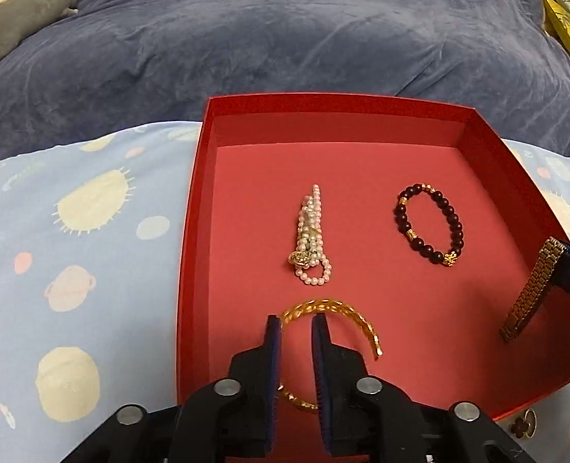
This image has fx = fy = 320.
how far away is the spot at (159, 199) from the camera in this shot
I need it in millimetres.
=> 223
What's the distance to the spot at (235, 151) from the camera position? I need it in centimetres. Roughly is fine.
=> 26
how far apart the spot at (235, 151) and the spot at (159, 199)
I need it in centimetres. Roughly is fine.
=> 8
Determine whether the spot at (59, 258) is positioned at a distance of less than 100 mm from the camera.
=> no
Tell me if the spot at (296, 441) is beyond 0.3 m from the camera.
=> no
